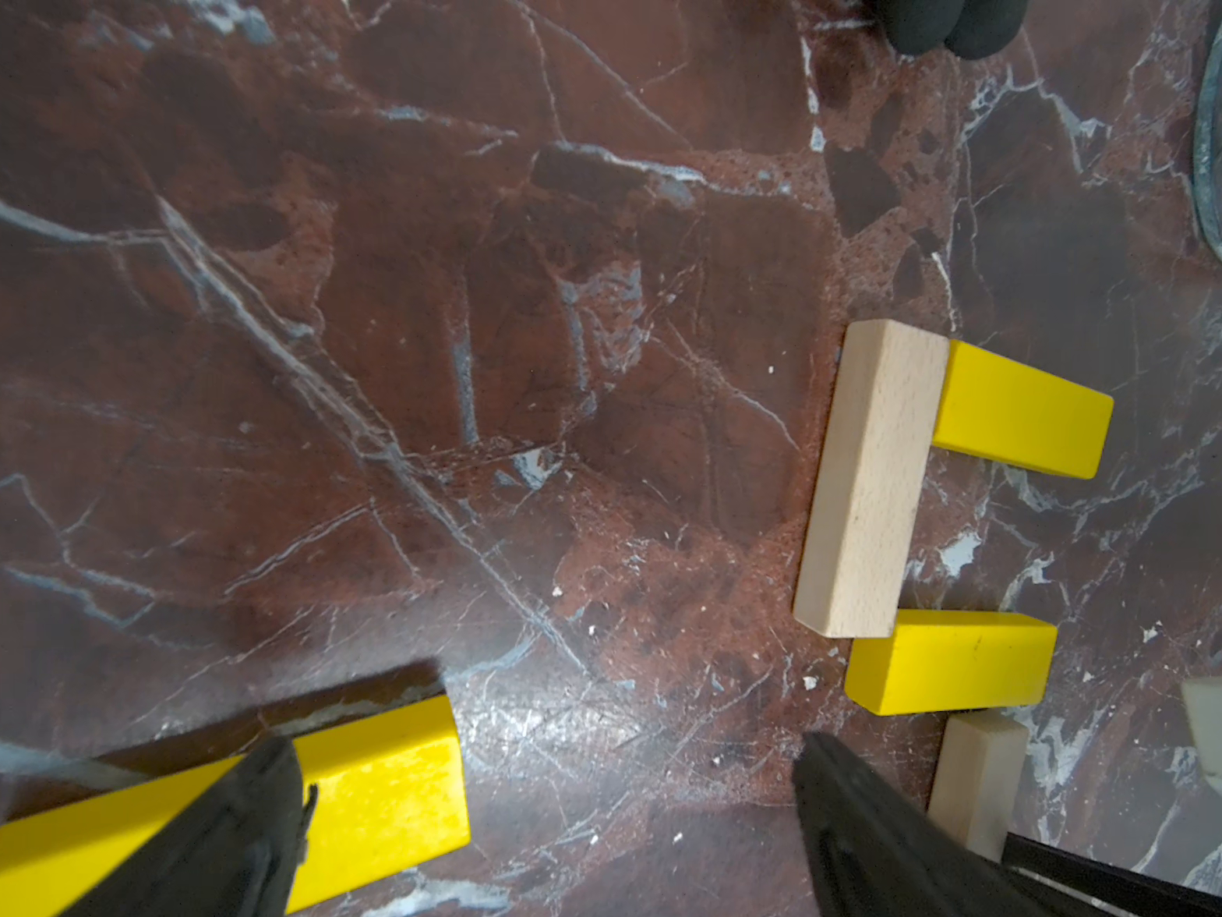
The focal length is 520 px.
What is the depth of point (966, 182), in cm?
17.3
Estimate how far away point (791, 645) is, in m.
0.173
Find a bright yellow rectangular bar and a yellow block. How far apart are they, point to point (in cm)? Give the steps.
Bright yellow rectangular bar: at (1020, 417), depth ~ 17.5 cm
Yellow block: at (952, 660), depth ~ 18.0 cm
Difference across the image ~ 8.0 cm
Depth difference = 18.0 - 17.5 = 0.5 cm
Straight-line distance = sqrt(difference across the image**2 + depth difference**2) = sqrt(8.0**2 + 0.5**2) = 8.0 cm
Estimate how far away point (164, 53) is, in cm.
9.8
